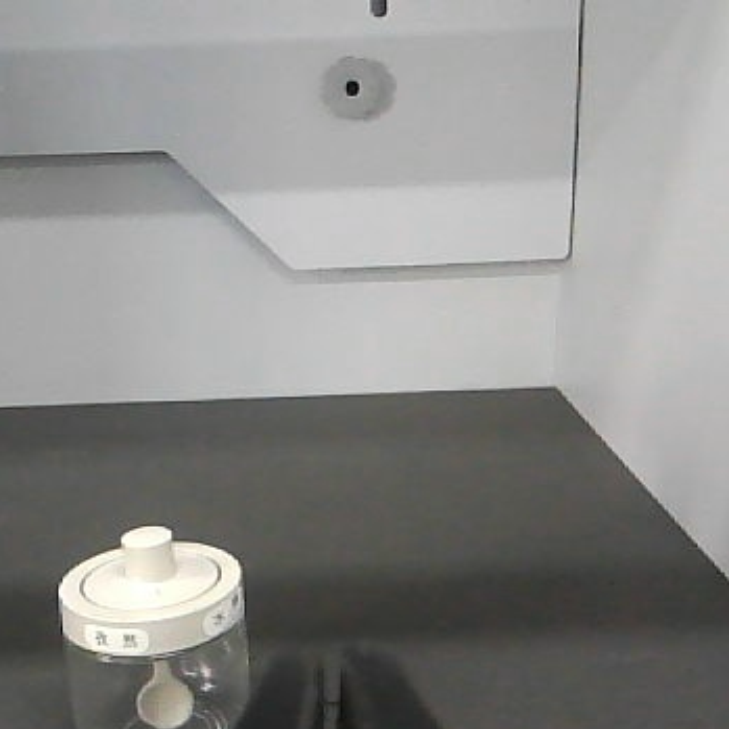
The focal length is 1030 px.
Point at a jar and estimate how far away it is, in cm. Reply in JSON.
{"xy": [151, 606], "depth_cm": 42.8}
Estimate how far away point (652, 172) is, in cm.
73.8
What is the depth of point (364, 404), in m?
0.98
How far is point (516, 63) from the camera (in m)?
0.90
